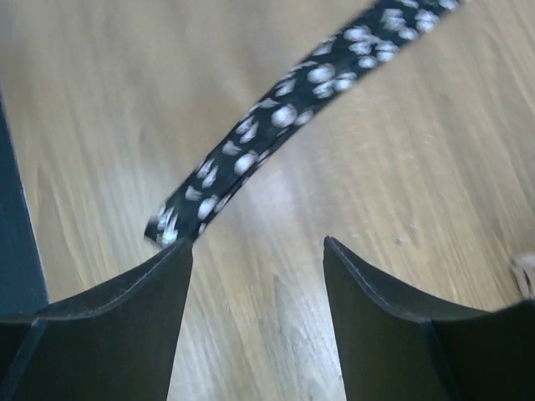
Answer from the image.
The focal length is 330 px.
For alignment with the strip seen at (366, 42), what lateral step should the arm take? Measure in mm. 101 mm right.
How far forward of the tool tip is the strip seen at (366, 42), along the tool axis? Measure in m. 0.238 m.
